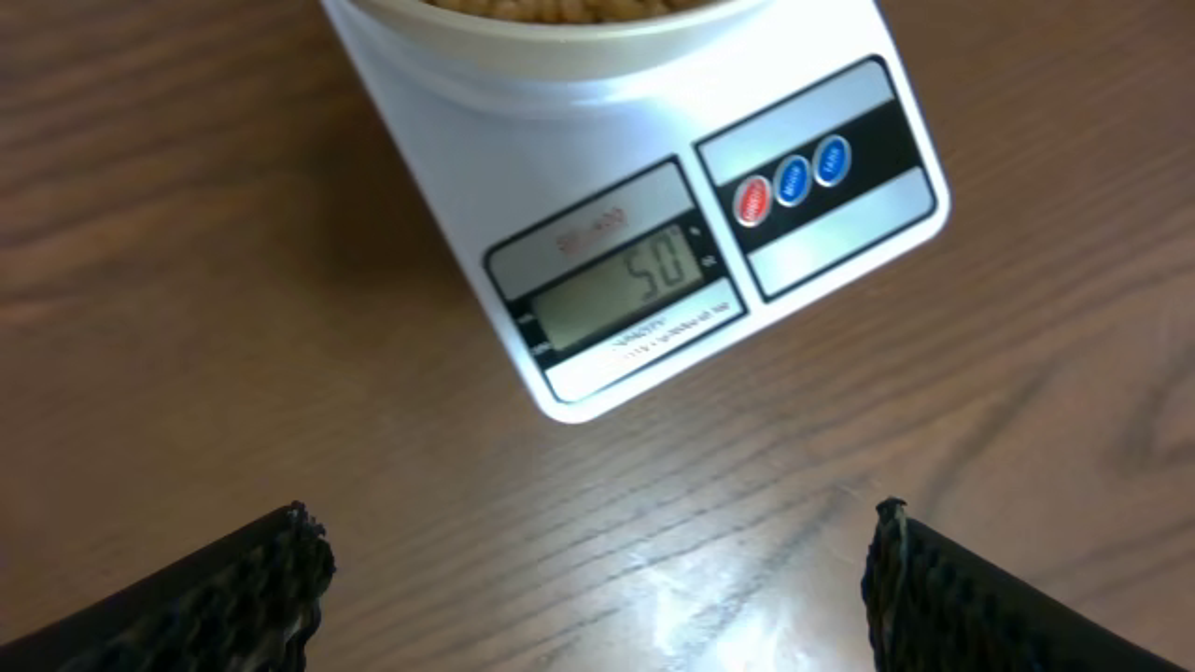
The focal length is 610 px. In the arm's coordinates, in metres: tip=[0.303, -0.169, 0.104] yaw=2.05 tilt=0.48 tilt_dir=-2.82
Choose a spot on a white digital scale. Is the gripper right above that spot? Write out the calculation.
White digital scale: pixel (665, 198)
Going straight down, the gripper lands at: (570, 441)
Gap right in the image ≈ 0.027 m
Gap up in the image ≈ 0.078 m
Image right, in the arm's axes = (cos(yaw), sin(yaw)) = (cos(2.05), sin(2.05)) = (-0.461, 0.887)
Image up, in the arm's axes = (-sin(yaw), cos(yaw)) = (-0.887, -0.461)
Move = gap right × image right + gap up × image up = 0.027 × (-0.461, 0.887) + 0.078 × (-0.887, -0.461) = (-0.082, -0.012) m
New position = tip + move = (0.303, -0.169) + (-0.082, -0.012) = (0.221, -0.181) m
Length of the move = √((-0.082)² + (-0.012)²) = 0.083 m
Lined up (within 0.02 m)? 0.083 ≥ 0.02, so no
